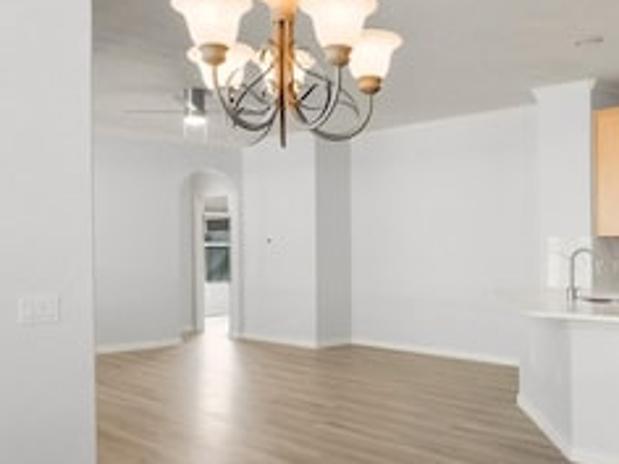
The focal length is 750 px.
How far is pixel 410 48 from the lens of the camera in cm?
522

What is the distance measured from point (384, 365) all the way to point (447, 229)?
168 centimetres

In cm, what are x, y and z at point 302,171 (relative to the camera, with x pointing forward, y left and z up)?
(911, 3, 72)

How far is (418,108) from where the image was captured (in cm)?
741

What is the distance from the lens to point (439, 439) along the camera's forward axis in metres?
4.72

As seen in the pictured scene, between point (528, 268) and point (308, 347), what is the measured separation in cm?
288

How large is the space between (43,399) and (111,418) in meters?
2.30

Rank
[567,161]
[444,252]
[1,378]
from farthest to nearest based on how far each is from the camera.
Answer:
[444,252]
[567,161]
[1,378]

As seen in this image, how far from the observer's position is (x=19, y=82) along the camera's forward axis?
3.36 metres

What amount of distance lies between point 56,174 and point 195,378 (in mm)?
4049

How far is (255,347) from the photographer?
9091mm

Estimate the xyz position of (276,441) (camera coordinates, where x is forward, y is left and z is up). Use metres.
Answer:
(4.79, 0.19, -1.34)

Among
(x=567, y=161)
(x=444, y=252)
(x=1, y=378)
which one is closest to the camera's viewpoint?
(x=1, y=378)

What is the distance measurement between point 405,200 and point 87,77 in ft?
17.9

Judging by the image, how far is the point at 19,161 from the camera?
3.34 m

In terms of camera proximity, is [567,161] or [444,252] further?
[444,252]

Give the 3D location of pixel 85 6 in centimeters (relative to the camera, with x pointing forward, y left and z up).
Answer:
(352, 98, 100)

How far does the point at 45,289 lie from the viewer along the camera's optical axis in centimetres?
339

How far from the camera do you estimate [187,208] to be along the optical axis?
9917 mm

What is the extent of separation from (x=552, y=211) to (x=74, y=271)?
429 cm

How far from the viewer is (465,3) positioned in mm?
4231
